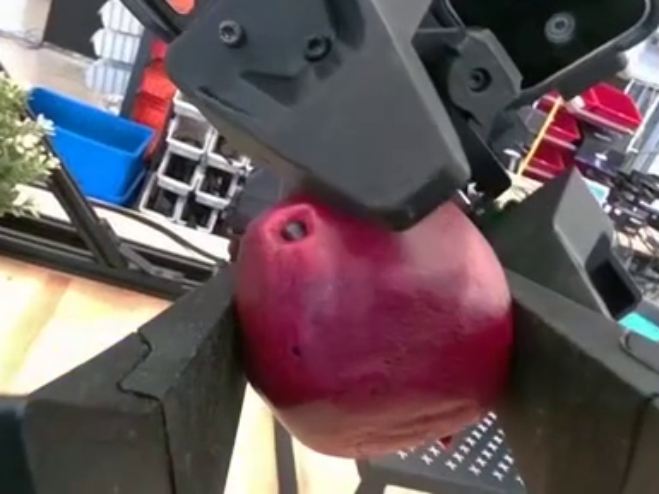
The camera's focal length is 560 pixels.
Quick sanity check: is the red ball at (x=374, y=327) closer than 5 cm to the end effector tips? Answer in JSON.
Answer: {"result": true}
